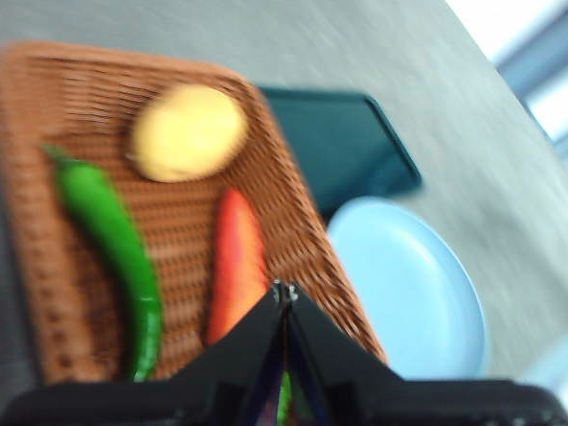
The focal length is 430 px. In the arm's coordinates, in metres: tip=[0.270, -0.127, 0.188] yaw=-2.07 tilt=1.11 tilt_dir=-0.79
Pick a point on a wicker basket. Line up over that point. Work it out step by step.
Wicker basket: pixel (74, 97)
Spot straight below the gripper: (133, 423)
Gap right in the image ≈ -0.092 m
Gap up in the image ≈ 0.192 m
Image right, in the arm's axes = (cos(yaw), sin(yaw)) = (cos(-2.07), sin(-2.07)) = (-0.479, -0.878)
Image up, in the arm's axes = (-sin(yaw), cos(yaw)) = (0.878, -0.479)
Move = gap right * image right + gap up * image up = -0.092 * (-0.479, -0.878) + 0.192 * (0.878, -0.479) = (0.213, -0.011) m
Goal = tip + move = (0.270, -0.127) + (0.213, -0.011) = (0.483, -0.138) m
Distance to move = sqrt(0.213^2 + (-0.011)^2) = 0.213 m
Lined up to begin with (within 0.02 m)? 0.213 >= 0.02, so no
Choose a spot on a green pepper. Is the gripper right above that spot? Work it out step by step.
Green pepper: pixel (89, 198)
Spot straight below the gripper: (133, 423)
Gap right in the image ≈ -0.062 m
Gap up in the image ≈ 0.109 m
Image right, in the arm's axes = (cos(yaw), sin(yaw)) = (cos(-2.07), sin(-2.07)) = (-0.479, -0.878)
Image up, in the arm's axes = (-sin(yaw), cos(yaw)) = (0.878, -0.479)
Move = gap right * image right + gap up * image up = -0.062 * (-0.479, -0.878) + 0.109 * (0.878, -0.479) = (0.125, 0.002) m
Goal = tip + move = (0.270, -0.127) + (0.125, 0.002) = (0.395, -0.125) m
Distance to move = sqrt(0.125^2 + 0.002^2) = 0.125 m
Lined up (within 0.02 m)? 0.125 >= 0.02, so no
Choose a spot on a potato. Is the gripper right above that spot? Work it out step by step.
Potato: pixel (192, 130)
Spot straight below the gripper: (133, 423)
Gap right in the image ≈ -0.015 m (measured parallel to the ground, though from here the point appears right of the landing spot)
Gap up in the image ≈ 0.169 m
Image right, in the arm's axes = (cos(yaw), sin(yaw)) = (cos(-2.07), sin(-2.07)) = (-0.479, -0.878)
Image up, in the arm's axes = (-sin(yaw), cos(yaw)) = (0.878, -0.479)
Move = gap right * image right + gap up * image up = -0.015 * (-0.479, -0.878) + 0.169 * (0.878, -0.479) = (0.156, -0.068) m
Goal = tip + move = (0.270, -0.127) + (0.156, -0.068) = (0.426, -0.195) m
Distance to move = sqrt(0.156^2 + (-0.068)^2) = 0.170 m
Lined up (within 0.02 m)? 0.170 >= 0.02, so no
